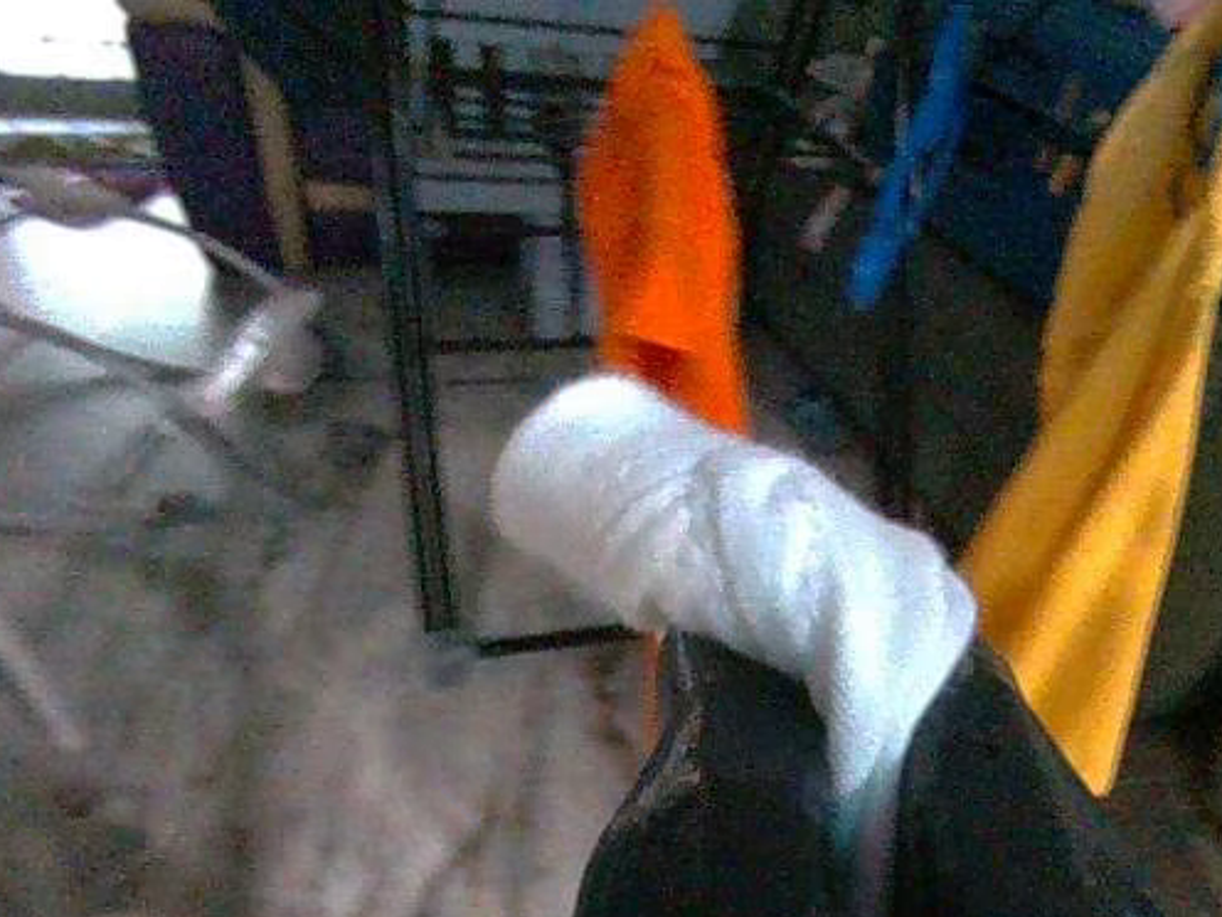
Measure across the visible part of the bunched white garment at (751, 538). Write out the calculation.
Real size ~ 1.6 cm
Edges: (683, 630), (809, 463)
Apparent size = sqrt((809 - 683)**2 + (630 - 463)**2) = 209 px
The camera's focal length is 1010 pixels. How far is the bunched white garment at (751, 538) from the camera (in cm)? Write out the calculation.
Depth = focal length * real size / apparent size = 1010 * 1.6 / 209 = 7.7 cm
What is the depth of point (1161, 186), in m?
0.640
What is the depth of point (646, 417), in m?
0.088
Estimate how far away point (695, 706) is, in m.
0.066
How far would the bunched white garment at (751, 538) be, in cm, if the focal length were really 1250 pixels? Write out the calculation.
Depth = focal length * real size / apparent size = 1250 * 1.6 / 209 = 9.6 cm
